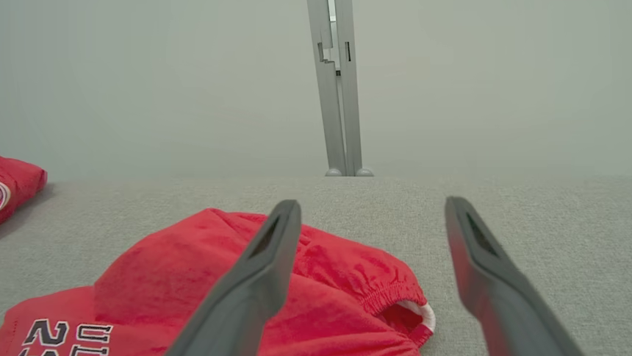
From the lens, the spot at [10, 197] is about 46 cm away.
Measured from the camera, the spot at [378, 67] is 68 cm away.
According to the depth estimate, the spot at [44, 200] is 52 cm from the camera.
